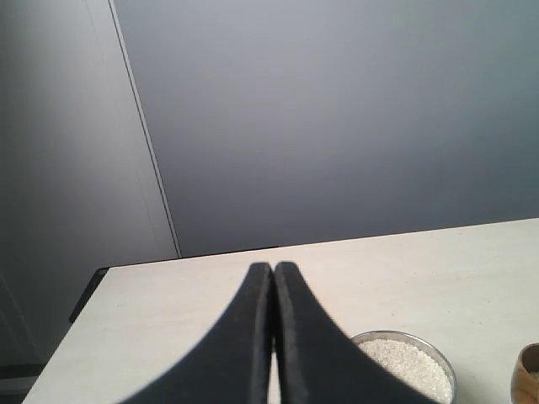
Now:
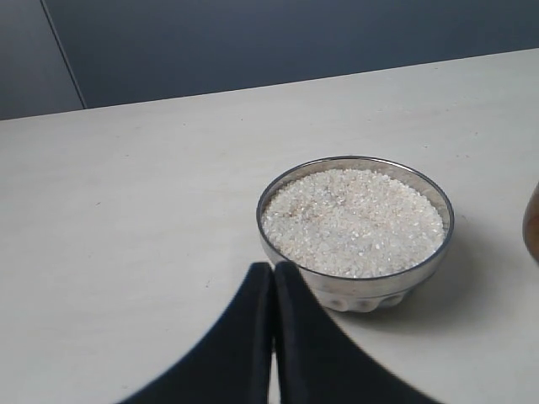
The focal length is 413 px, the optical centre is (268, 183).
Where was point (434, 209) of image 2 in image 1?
[447, 377]
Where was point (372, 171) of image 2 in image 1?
[406, 342]
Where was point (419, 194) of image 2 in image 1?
[437, 364]
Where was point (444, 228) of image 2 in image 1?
[452, 393]
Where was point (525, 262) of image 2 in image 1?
out of view
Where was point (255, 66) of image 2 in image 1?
[313, 212]
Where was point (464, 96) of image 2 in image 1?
[481, 264]
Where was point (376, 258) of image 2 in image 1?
out of view
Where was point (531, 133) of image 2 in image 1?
[530, 304]
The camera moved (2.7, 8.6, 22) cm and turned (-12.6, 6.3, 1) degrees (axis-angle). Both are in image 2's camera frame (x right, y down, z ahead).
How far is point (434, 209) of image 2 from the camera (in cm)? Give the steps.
In image 1: (447, 377)
Lens distortion: small
Without the rotation = (447, 377) rotated by (12.6, -6.3, -1) degrees = (387, 267)
Shift in y = 267 - 209 = 58 px
Pixels from centre = 267 - 183 = 84 px
Depth = (focal length * move down - pixels from centre * move ahead) / shift = (413 * 8.6 - 84 * 22) / 58 = (3551.8 - 1848) / 58 = 1703.8 / 58 = 29.4 cm
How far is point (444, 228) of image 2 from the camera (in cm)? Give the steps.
In image 1: (452, 393)
Lens distortion: small
Without the rotation = (452, 393) rotated by (12.6, -6.3, -1) degrees = (390, 280)
Shift in x = 390 - 444 = -54 px
Pixels from centre = 390 - 268 = 122 px
Depth = (focal length * move right - pixels from centre * move ahead) / shift = (413 * 2.7 - 122 * 22) / (-54) = (1115.1 - 2684) / (-54) = -1568.9 / (-54) = 29.1 cm
